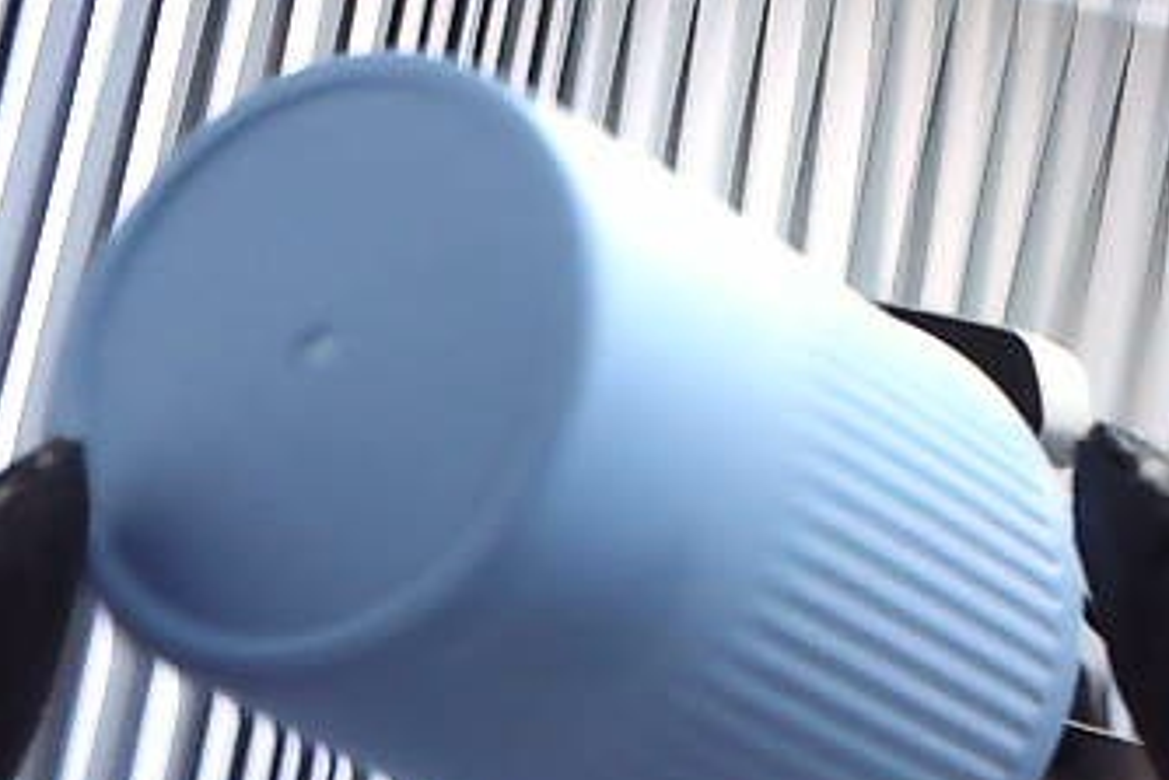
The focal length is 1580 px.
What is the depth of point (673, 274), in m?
0.127
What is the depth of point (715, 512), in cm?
12.4
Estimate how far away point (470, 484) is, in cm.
11.7
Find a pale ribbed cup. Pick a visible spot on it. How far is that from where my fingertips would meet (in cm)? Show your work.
Where the fingertips would meet: pixel (582, 483), depth ≈ 13.3 cm
Pale ribbed cup: pixel (593, 508), depth ≈ 11.7 cm
Forward = object depth − fingertip depth = 11.7 − 13.3 = -1.6 cm
Right of the fingertips ≈ 0.1 cm
Down from the fingertips ≈ -0.1 cm
Distance = √(forward² + right² + down²) = √((-1.6)² + 0.1² + (-0.1)²) = 1.6 cm
